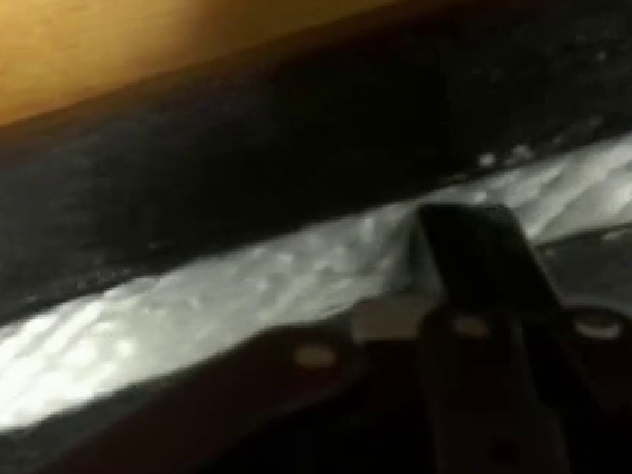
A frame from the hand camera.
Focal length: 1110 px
pixel column 217, row 215 depth estimate (meters) ... 0.170
pixel column 219, row 190 depth estimate (meters) ... 0.169
pixel column 623, row 109 depth estimate (meters) ... 0.167
